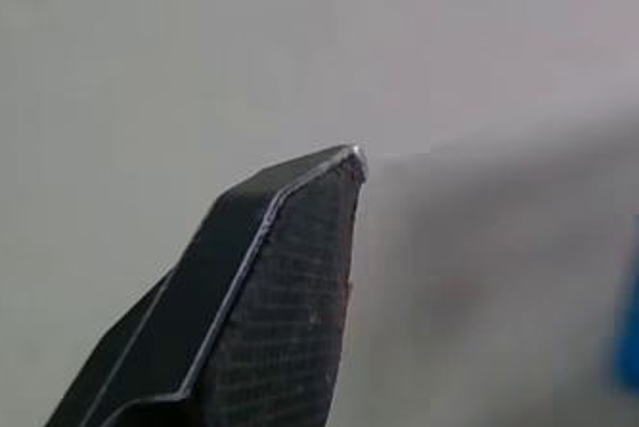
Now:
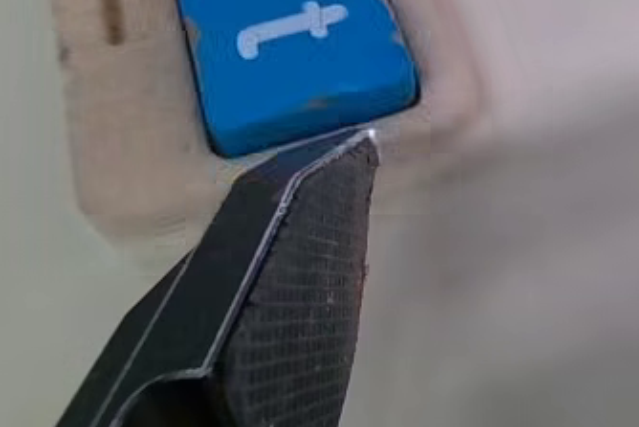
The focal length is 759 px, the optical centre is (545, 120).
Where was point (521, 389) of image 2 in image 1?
out of view
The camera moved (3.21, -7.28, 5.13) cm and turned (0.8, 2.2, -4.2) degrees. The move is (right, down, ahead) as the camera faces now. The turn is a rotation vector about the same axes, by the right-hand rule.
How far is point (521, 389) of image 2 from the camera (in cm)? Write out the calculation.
Match in image 1: out of view, so can't triangulate
Depth by eye: about 10.2 cm
